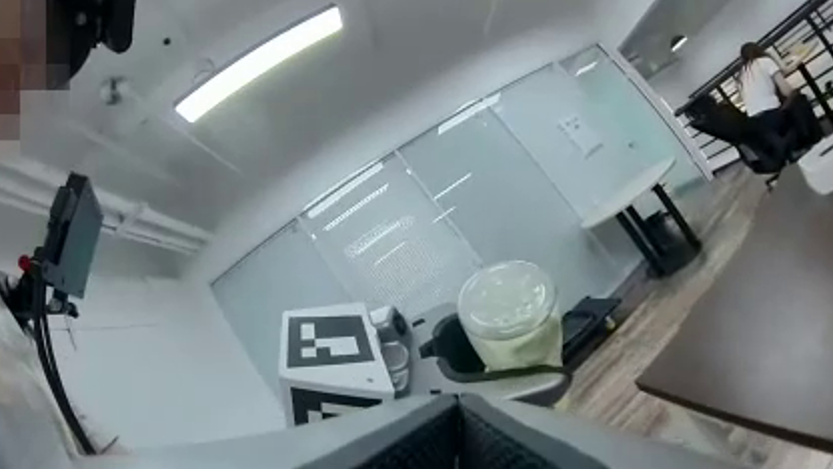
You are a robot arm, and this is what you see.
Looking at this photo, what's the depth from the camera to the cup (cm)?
18.3
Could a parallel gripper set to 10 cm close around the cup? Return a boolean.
true
